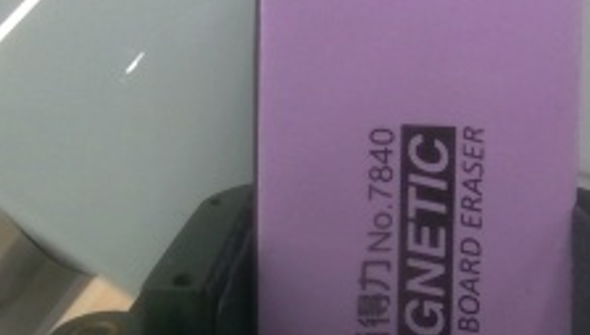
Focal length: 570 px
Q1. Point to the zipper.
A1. I'd need a view that shows the zipper, and this one doesn't.

